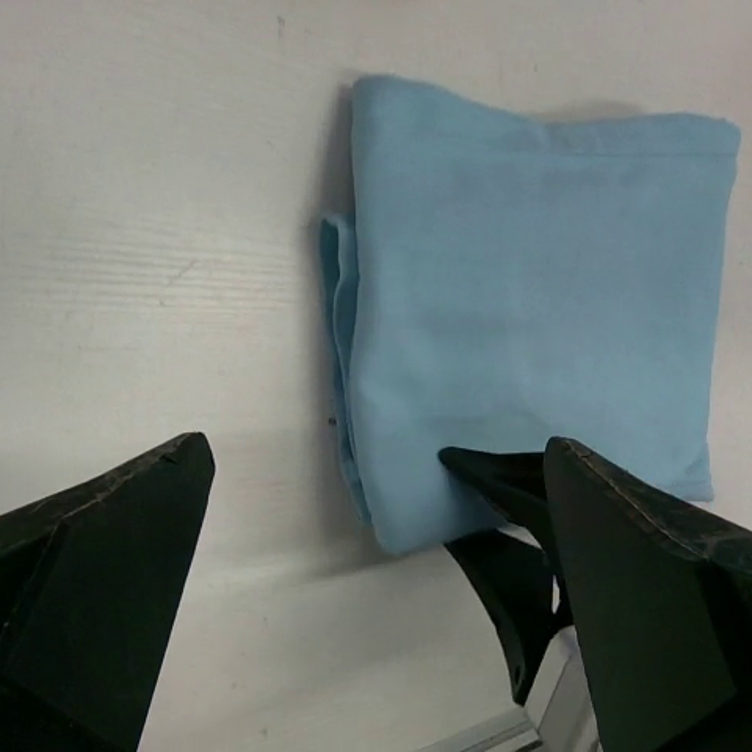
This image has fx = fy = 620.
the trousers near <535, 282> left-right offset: 8.6 cm to the right
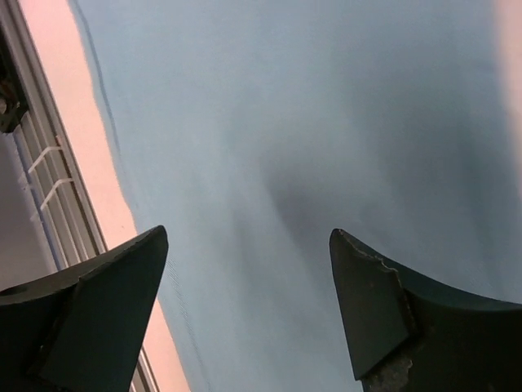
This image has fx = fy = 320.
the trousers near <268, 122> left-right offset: 1.0 cm to the right
